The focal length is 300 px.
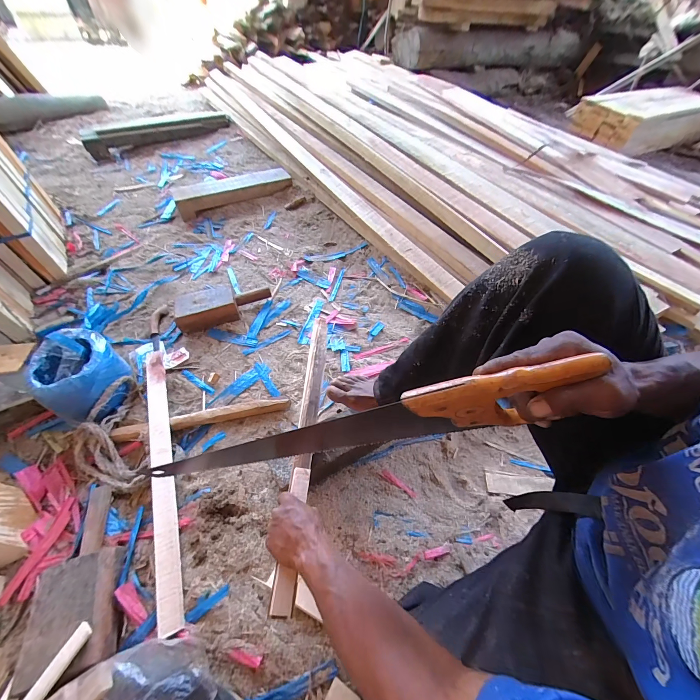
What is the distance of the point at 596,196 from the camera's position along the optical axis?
48.02 inches

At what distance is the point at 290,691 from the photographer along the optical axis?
1.504 feet

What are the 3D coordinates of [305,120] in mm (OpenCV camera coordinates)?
(-249, -1268, 1663)

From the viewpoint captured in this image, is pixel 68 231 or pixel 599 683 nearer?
pixel 599 683

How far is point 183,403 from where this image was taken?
805mm

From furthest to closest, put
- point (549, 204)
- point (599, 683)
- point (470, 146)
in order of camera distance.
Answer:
point (470, 146), point (549, 204), point (599, 683)

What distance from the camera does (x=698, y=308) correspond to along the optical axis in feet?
2.785

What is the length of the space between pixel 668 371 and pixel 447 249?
32.10 inches

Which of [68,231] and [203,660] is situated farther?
[68,231]

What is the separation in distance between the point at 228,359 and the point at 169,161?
4.923 feet

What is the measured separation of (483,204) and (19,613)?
5.198 ft

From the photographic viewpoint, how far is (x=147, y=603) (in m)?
0.540

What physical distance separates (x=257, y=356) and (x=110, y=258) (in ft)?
2.714

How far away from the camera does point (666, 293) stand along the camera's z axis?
0.863 metres

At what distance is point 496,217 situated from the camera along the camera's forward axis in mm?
1032

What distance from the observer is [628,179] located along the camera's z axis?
134.3cm

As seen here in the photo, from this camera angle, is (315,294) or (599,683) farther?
(315,294)

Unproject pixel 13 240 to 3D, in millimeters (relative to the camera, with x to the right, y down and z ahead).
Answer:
(-1113, -361, 994)

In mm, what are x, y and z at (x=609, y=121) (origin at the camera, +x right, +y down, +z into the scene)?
(1648, -1455, 1912)

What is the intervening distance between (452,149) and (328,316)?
111.7 cm

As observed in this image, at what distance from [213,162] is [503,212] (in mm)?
1565

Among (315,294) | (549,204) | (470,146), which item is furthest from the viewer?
(470,146)

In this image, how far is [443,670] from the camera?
10.13 inches
